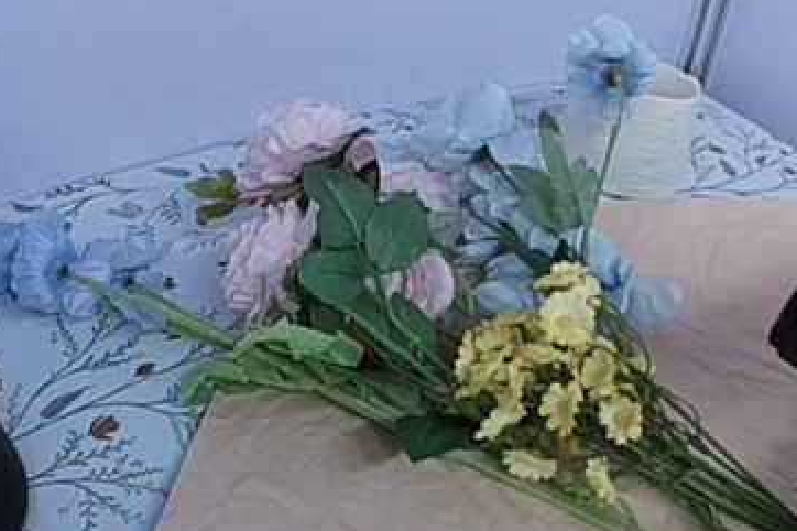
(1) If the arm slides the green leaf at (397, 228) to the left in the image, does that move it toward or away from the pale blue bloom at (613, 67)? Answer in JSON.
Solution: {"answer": "away from"}
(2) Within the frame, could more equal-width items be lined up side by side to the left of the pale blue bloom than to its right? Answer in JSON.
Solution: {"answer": "yes"}
